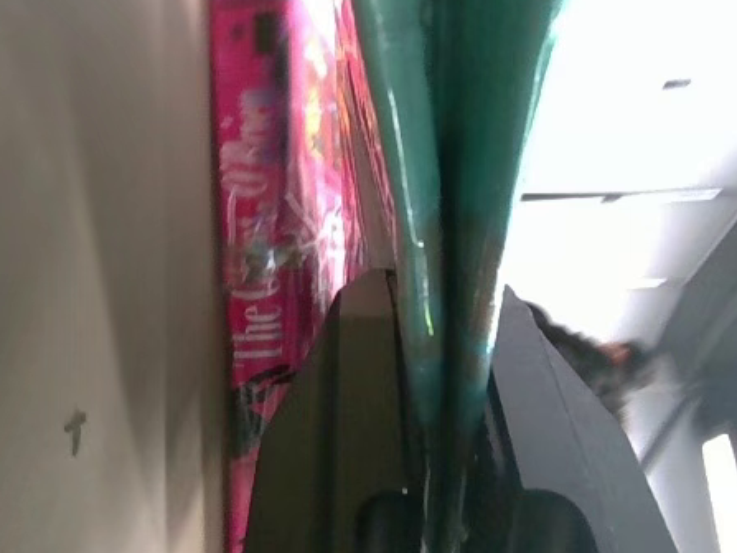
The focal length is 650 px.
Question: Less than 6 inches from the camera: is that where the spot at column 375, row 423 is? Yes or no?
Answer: Yes

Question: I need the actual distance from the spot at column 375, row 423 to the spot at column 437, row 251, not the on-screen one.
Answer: 0.7 inches

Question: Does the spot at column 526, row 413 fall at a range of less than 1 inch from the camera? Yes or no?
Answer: No

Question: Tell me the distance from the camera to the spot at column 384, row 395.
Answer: 2.6 inches

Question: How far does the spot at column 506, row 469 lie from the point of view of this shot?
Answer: 2.4 inches

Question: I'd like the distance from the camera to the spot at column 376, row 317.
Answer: 3.0 inches

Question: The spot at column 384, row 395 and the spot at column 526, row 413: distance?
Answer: 0.6 inches

